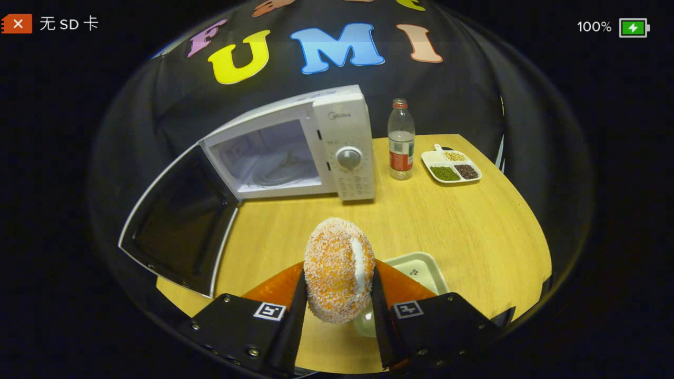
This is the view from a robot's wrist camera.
Of the two, the bun @ (x=339, y=277) and the wooden desk @ (x=464, y=226), which is closest to the camera?
the bun

The wooden desk @ (x=464, y=226) and the microwave @ (x=295, y=153): distance?
509 mm

The spot at pixel (x=323, y=278) is how far from the camera?
103 mm

What is the depth value of the microwave @ (x=295, y=153)?
510 mm

Of the spot at pixel (x=240, y=80) and the spot at pixel (x=358, y=132), which sits deeper in the scene?
the spot at pixel (x=240, y=80)

What is the distance between the camera and the spot at pixel (x=359, y=255)?
113 mm

